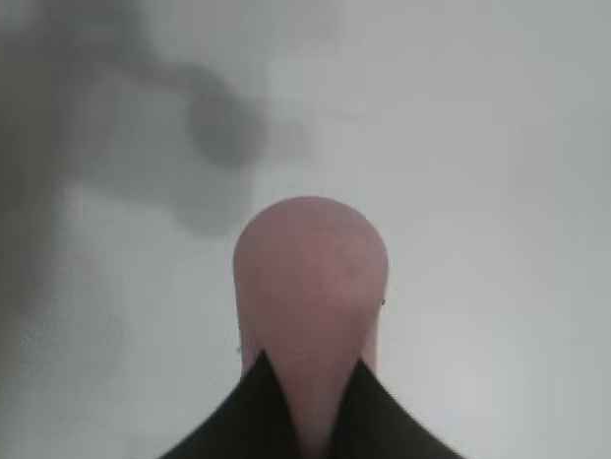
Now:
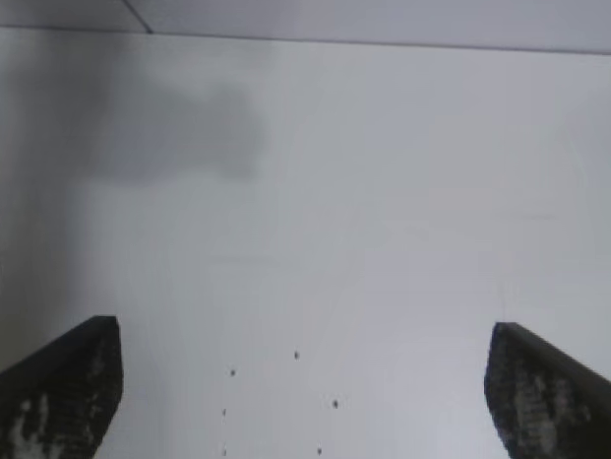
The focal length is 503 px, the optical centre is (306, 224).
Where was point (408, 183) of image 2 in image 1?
[509, 13]
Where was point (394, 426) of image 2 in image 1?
[457, 325]
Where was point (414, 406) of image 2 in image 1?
[486, 302]
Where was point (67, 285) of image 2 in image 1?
[46, 111]
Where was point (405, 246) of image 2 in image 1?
[496, 98]
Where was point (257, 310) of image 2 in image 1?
[294, 166]
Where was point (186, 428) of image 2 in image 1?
[194, 307]
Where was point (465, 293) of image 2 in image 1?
[568, 164]
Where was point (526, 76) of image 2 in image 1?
out of view
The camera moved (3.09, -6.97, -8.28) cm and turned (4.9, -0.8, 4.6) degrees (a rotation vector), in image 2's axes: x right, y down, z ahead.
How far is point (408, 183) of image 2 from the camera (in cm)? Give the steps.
Same point in image 1: (509, 13)
Lens distortion: small
Without the rotation = (509, 13) rotated by (-4.9, 0.8, -4.6) degrees = (495, 46)
Disparity in y = 46 − 183 = -137 px
Pixels from centre = 46 − 224 = -178 px
Depth = (focal length × move down − pixels from centre × move ahead) / disparity = (503 × (-6.97) − (-178) × (-8.28)) / (-137) = (-3505.91 − 1473.84) / (-137) = -4979.75 / (-137) = 36.3 cm
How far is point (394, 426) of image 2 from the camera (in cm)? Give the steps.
Same point in image 1: (457, 325)
Lens distortion: small
Without the rotation = (457, 325) rotated by (-4.9, 0.8, -4.6) degrees = (477, 358)
Disparity in x = 477 − 394 = 83 px
Pixels from centre = 477 − 306 = 171 px
Depth = (focal length × move right − pixels from centre × move ahead) / disparity = (503 × 3.09 − 171 × (-8.28)) / 83 = (1554.27 − (-1415.88)) / 83 = 2970.15 / 83 = 35.8 cm
